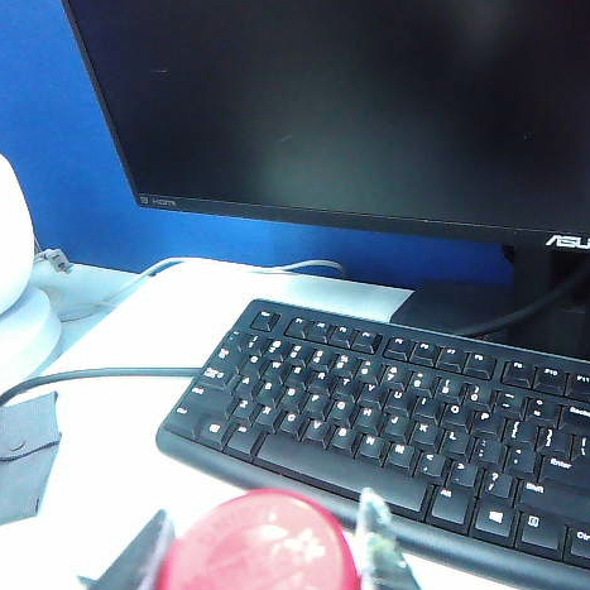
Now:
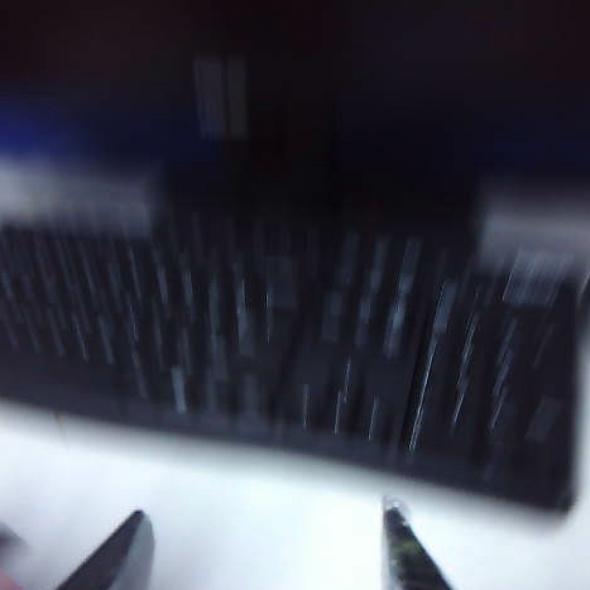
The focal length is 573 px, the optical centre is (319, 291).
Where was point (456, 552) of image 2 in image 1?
out of view
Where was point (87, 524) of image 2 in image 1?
out of view
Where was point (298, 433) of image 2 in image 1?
out of view
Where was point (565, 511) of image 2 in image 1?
out of view
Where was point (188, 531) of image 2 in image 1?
out of view
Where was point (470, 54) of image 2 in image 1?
out of view
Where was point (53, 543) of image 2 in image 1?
out of view
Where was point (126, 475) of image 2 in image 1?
out of view
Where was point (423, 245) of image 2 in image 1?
out of view
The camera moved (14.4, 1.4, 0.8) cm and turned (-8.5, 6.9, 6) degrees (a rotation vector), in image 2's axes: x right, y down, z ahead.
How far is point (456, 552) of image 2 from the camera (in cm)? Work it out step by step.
In image 1: out of view, so can't triangulate
Estimated depth ≈ 26.7 cm
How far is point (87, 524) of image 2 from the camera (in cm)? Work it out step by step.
In image 1: out of view, so can't triangulate
Estimated depth ≈ 30.0 cm
